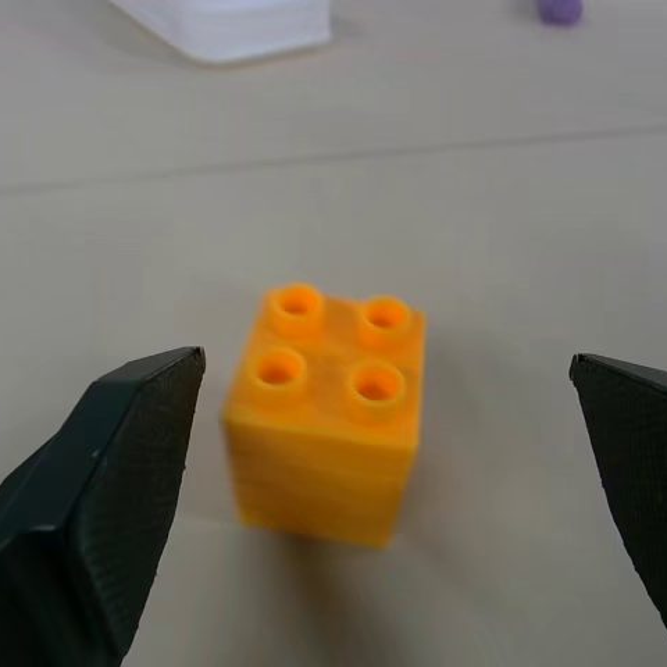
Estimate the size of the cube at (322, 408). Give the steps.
True size ~ 4.9 cm
Endpoints: (305, 536), (338, 299)
Apparent size = sqrt((338 - 305)**2 + (536 - 299)**2) = 239 px
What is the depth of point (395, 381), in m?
0.10
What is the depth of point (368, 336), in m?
0.10
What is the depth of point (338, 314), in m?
0.11
